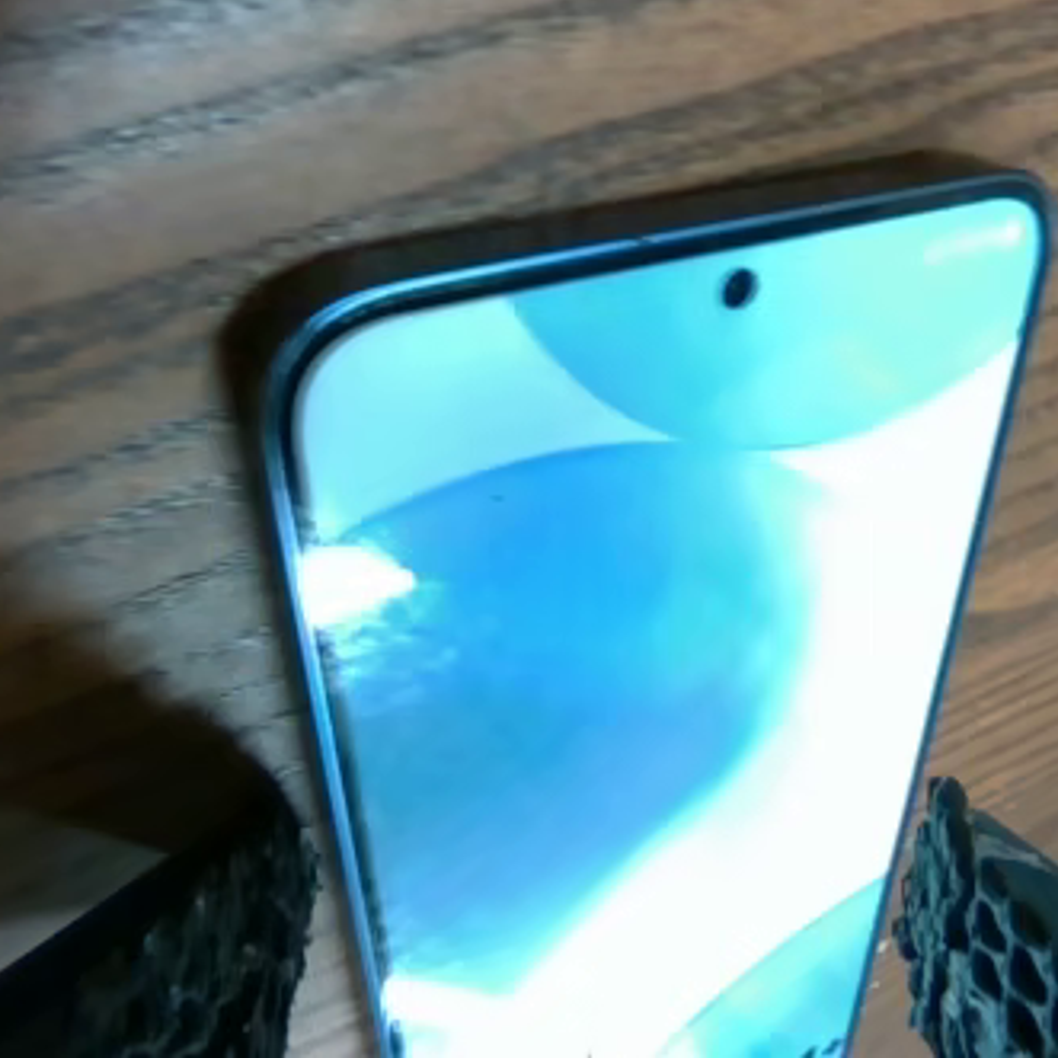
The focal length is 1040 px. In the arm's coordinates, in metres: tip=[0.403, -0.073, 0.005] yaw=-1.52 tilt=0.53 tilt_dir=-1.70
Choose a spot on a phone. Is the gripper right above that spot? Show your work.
Phone: pixel (628, 436)
Where the gripper would land: (561, 782)
Gap right in the image ≈ 0.007 m
Gap up in the image ≈ 0.038 m
Image right, in the arm's axes = (cos(yaw), sin(yaw)) = (cos(-1.52), sin(-1.52)) = (0.051, -0.999)
Image up, in the arm's axes = (-sin(yaw), cos(yaw)) = (0.999, 0.051)
Move = gap right × image right + gap up × image up = 0.007 × (0.051, -0.999) + 0.038 × (0.999, 0.051) = (0.038, -0.005) m
Target = tip + move = (0.403, -0.073) + (0.038, -0.005) = (0.441, -0.078) m
Distance to move = √(0.038² + (-0.005)²) = 0.038 m
Lined up (within 0.02 m)? 0.038 ≥ 0.02, so no
